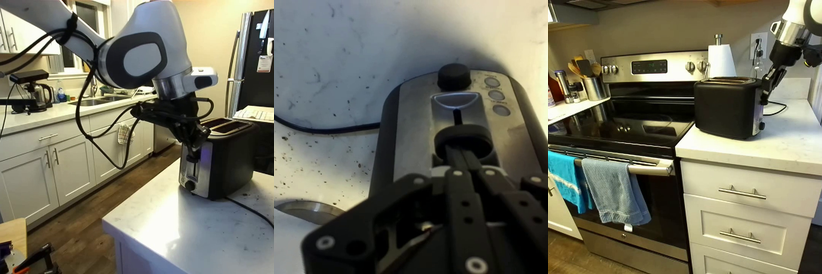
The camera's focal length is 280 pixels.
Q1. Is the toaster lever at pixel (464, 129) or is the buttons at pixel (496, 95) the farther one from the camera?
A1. buttons

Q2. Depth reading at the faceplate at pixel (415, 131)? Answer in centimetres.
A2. 20.9

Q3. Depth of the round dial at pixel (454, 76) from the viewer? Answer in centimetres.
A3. 23.3

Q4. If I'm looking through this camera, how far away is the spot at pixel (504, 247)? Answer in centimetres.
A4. 8.6

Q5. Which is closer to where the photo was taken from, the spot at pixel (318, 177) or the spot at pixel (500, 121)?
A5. spot at pixel (500, 121)

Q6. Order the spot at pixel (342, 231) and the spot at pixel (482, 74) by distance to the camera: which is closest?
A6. spot at pixel (342, 231)

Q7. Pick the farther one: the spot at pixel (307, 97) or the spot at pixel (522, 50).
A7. spot at pixel (307, 97)

